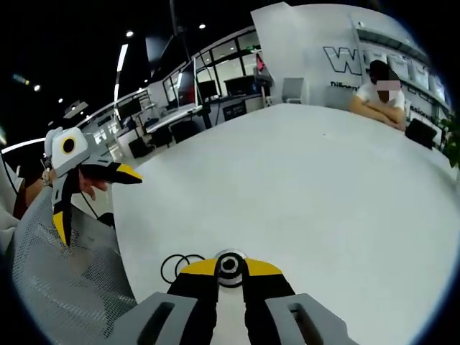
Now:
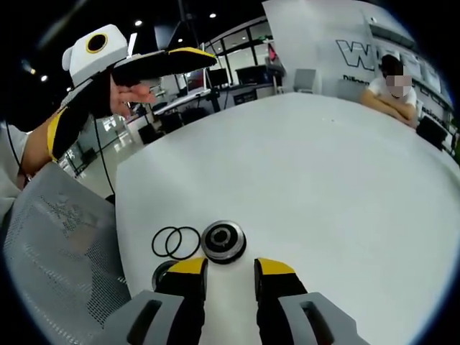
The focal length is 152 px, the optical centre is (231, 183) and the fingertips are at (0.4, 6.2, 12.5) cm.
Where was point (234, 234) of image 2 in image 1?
[241, 261]
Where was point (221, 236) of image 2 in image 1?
[229, 264]
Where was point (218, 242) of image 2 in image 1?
[227, 270]
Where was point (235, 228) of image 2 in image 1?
[241, 255]
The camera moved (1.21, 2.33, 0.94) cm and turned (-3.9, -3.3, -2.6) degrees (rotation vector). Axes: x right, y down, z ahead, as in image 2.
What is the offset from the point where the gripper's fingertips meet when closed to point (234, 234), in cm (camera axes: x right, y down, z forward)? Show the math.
In image 1: (241, 261)
Lens distortion: too large to triangulate
Depth by eye ≈ 13.6 cm
Right of the camera = (x − centre x) × depth / focal length = (234 − 231) × 13.6 / 152 = 0.3 cm
Down from the camera = (y − centre y) × depth / focal length = (234 − 183) × 13.6 / 152 = 4.6 cm
From the fingertips = (right, down, depth) − fingertips = (0.3, 4.6, 13.6) − (0.4, 6.2, 12.5) = (-0.1, -1.6, 1.1) cm
Would closing now pinch that exact spot? maybe
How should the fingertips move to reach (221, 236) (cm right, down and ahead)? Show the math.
In image 1: (229, 264)
Lens distortion: too large to triangulate
Depth by eye ≈ 13.7 cm
Right of the camera = (x − centre x) × depth / focal length = (221 − 231) × 13.7 / 152 = -0.9 cm
Down from the camera = (y − centre y) × depth / focal length = (236 − 183) × 13.7 / 152 = 4.8 cm
From the fingertips = (right, down, depth) − fingertips = (-0.9, 4.8, 13.7) − (0.4, 6.2, 12.5) = (-1.3, -1.4, 1.2) cm
Would closing now pinch that exact spot? maybe
